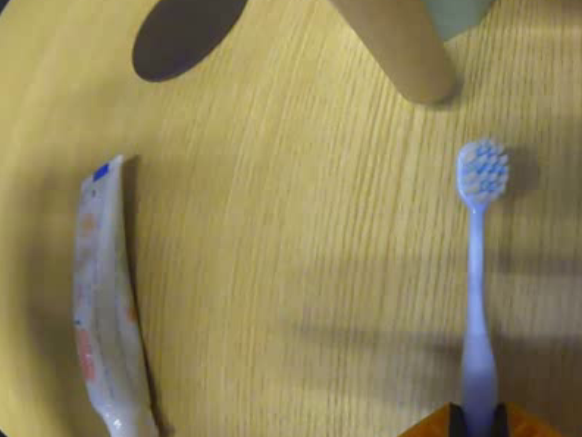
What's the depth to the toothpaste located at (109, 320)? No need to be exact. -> 22 centimetres.
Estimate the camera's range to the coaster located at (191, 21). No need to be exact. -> 27 centimetres.
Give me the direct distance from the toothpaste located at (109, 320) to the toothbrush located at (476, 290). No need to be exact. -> 18 centimetres.
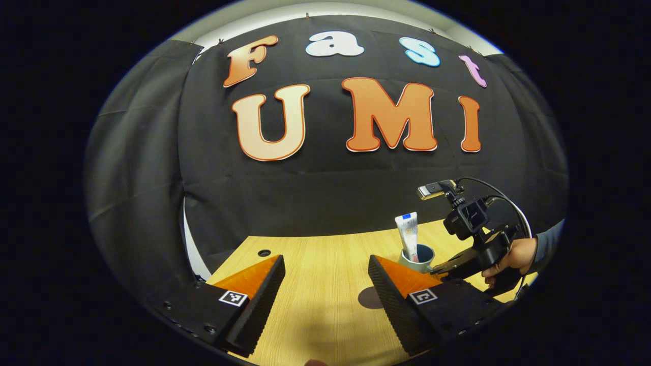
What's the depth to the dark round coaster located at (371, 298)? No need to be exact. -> 35 centimetres.
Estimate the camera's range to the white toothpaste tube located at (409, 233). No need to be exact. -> 36 centimetres.
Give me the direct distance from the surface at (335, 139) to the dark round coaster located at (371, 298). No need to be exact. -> 64 centimetres.
